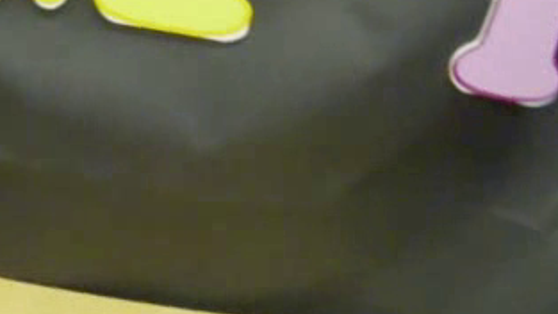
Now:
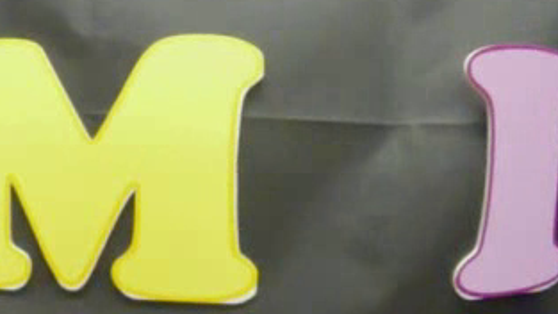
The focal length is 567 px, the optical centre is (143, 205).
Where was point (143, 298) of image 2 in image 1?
[125, 24]
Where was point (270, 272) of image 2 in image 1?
[264, 14]
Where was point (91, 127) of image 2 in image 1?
out of view
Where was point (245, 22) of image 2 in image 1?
out of view
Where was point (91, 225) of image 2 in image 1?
out of view
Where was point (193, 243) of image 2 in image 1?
out of view
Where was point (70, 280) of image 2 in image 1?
out of view
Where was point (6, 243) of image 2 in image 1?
out of view
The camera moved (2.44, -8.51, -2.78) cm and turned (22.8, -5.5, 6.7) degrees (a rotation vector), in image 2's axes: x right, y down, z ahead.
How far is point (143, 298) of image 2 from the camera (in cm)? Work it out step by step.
Same point in image 1: (125, 24)
Lens distortion: too large to triangulate
Estimated depth ≈ 58.2 cm
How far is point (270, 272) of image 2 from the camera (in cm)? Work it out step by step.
Same point in image 1: (264, 14)
Lens distortion: too large to triangulate
Estimated depth ≈ 56.9 cm
